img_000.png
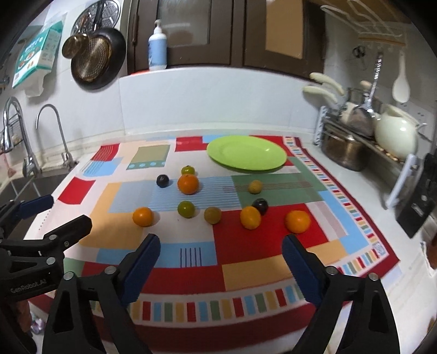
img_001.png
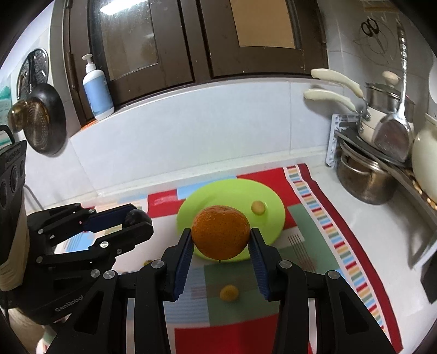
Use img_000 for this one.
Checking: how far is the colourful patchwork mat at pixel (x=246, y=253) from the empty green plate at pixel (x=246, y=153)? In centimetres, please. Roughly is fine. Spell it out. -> Thirty-one centimetres
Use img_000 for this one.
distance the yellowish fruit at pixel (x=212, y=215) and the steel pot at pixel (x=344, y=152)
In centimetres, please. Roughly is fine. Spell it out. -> Forty-eight centimetres
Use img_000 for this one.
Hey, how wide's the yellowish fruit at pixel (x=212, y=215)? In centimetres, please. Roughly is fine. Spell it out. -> Three centimetres
